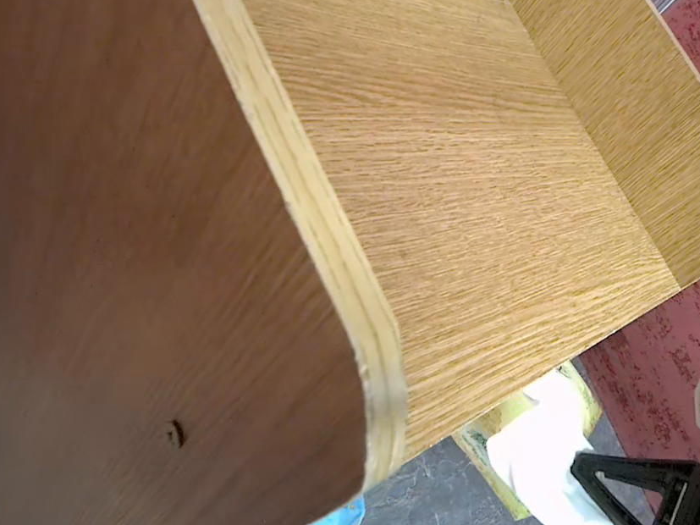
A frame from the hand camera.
Need depth of pixel (x=355, y=341) from the camera.
9.9cm.
Estimate the distance between the camera and pixel (x=613, y=398).
79.3cm.
What distance separates pixel (x=565, y=256) from the camera?
28.4cm.
